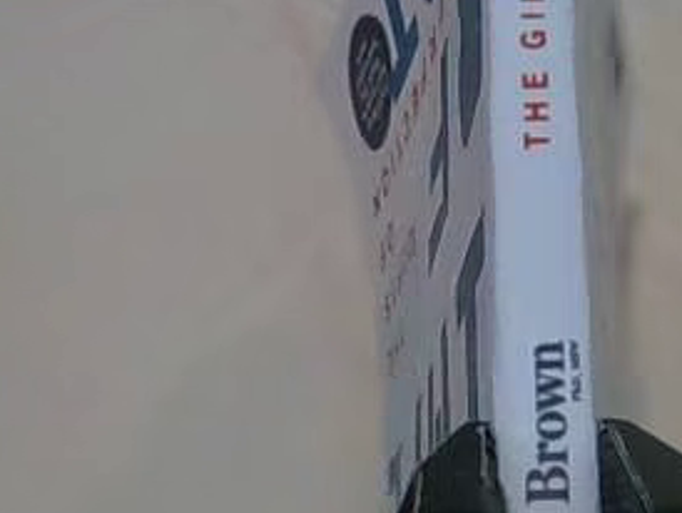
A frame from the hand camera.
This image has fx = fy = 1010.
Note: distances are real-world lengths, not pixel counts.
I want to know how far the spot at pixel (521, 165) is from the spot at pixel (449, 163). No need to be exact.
3 cm
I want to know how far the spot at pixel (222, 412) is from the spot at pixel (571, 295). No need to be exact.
18 cm
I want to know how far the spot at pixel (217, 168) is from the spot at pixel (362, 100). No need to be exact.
13 cm
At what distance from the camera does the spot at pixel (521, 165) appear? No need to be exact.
12 cm
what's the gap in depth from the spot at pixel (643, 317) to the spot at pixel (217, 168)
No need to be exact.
11 cm
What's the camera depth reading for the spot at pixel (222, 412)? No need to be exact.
27 cm
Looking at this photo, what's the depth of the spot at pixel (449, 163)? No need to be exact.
15 cm
